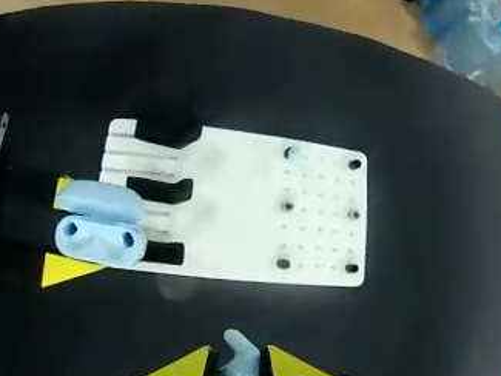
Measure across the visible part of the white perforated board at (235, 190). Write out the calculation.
Actual size ≈ 15.9 cm
Endpoints: (227, 280), (241, 131)
Apparent size = sqrt((241 - 227)^2 + (280 - 131)^2) = 150 px
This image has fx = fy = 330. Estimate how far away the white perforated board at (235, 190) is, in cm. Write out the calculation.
Distance from the camera = focal length * actual size / apparent size = 330 * 15.9 / 150 = 35.0 cm
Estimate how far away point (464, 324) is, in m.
0.391
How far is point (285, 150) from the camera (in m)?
0.345
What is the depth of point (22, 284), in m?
0.289
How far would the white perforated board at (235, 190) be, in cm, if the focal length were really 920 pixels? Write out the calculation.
Distance from the camera = focal length * actual size / apparent size = 920 * 15.9 / 150 = 97.5 cm
